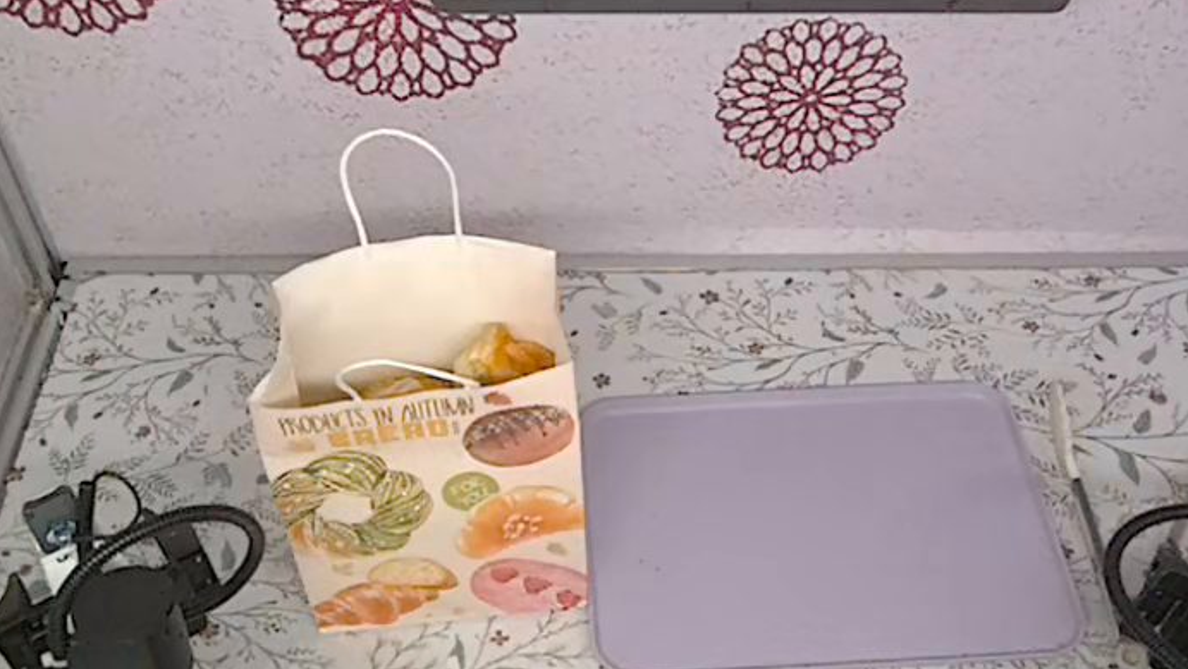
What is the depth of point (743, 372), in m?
1.17
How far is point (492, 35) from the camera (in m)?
1.09
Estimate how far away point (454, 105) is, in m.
1.15
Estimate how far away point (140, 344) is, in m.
1.18
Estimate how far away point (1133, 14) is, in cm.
108.3
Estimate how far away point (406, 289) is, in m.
0.91
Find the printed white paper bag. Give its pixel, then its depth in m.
(422, 434), 0.830 m
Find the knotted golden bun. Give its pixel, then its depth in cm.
(494, 356), 90.0 cm
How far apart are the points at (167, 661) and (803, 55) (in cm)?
73.0
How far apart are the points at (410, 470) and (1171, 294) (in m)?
0.78
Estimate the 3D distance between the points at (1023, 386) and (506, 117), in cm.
52.5
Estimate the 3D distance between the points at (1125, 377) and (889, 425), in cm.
23.0
